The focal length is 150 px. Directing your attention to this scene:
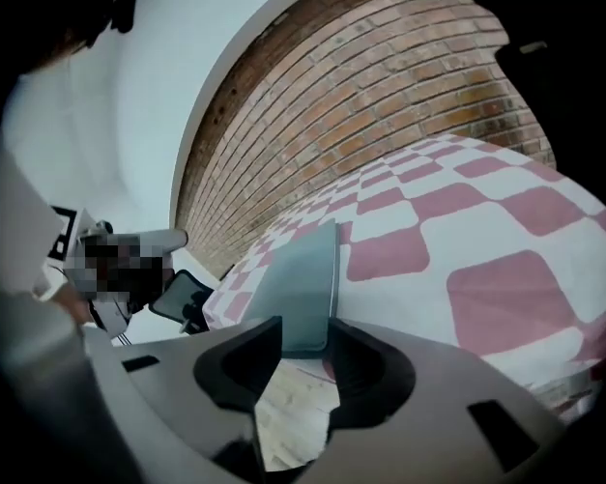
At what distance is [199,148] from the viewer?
0.717 metres

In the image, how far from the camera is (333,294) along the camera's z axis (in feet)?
0.445

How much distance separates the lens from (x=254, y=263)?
0.400m

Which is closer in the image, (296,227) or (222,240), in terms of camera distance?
(296,227)

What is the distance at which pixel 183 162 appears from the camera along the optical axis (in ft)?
2.423

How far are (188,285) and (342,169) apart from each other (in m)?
1.536

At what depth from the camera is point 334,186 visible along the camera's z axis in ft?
1.697

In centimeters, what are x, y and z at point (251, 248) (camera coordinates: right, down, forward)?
(-20.9, 2.7, 57.8)

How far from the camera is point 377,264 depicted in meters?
0.138

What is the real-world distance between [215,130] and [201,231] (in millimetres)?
1107

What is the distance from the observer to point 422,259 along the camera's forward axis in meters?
0.107

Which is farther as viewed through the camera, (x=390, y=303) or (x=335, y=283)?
(x=335, y=283)

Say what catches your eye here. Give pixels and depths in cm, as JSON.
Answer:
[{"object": "notebook", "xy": [301, 286], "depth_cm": 15.6}]

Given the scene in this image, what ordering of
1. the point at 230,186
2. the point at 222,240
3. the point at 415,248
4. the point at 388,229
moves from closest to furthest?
the point at 415,248 < the point at 388,229 < the point at 230,186 < the point at 222,240

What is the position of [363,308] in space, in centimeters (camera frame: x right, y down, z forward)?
(5.1, 5.6, 11.1)

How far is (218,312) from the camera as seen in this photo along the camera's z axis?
289 mm

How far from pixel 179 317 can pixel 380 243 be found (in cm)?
148.0

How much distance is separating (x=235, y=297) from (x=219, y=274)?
7.188 feet
